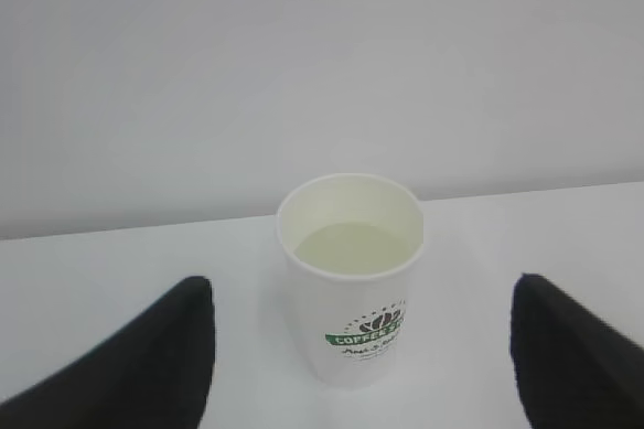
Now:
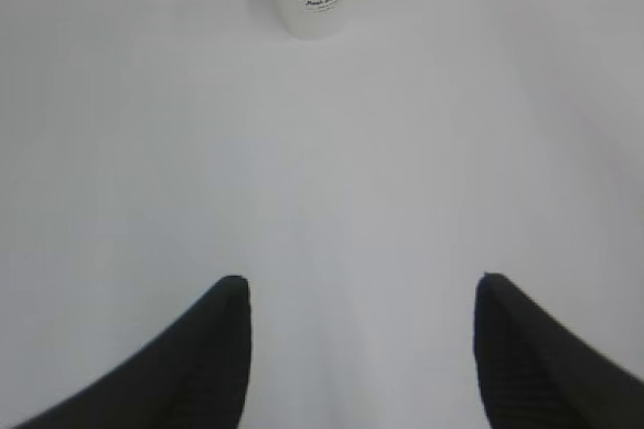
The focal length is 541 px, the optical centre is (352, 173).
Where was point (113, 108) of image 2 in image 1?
out of view
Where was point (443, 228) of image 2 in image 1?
out of view
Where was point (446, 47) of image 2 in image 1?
out of view
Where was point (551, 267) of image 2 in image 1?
out of view
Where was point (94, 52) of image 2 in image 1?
[18, 383]
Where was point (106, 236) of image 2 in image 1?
out of view
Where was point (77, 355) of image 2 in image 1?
out of view
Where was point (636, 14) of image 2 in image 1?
out of view
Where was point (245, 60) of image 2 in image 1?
[239, 423]
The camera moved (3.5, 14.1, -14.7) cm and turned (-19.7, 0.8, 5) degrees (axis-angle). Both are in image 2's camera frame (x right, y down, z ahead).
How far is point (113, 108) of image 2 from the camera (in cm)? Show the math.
Same point in image 1: out of view, so can't triangulate
Estimated depth ≈ 47.4 cm
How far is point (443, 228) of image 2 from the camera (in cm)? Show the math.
Same point in image 1: out of view, so can't triangulate
Estimated depth ≈ 39.1 cm
